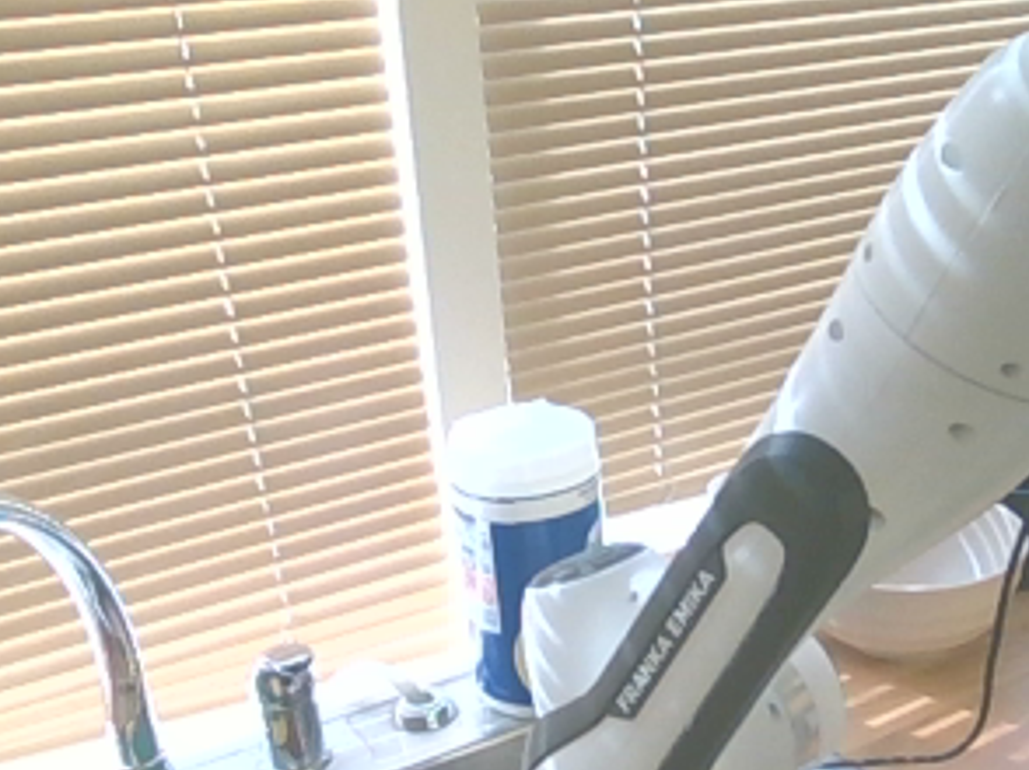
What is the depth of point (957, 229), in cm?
49.2
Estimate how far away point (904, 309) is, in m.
0.514
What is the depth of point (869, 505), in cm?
52.6
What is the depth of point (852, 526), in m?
0.525
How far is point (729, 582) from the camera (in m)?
0.552
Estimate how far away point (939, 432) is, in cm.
51.9
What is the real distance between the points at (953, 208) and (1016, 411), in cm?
7.9
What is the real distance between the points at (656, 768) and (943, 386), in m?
0.203
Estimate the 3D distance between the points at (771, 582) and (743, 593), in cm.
1.4
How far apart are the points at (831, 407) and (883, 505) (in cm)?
4.3
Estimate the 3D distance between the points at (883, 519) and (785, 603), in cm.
5.0
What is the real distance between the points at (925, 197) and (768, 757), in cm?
27.5
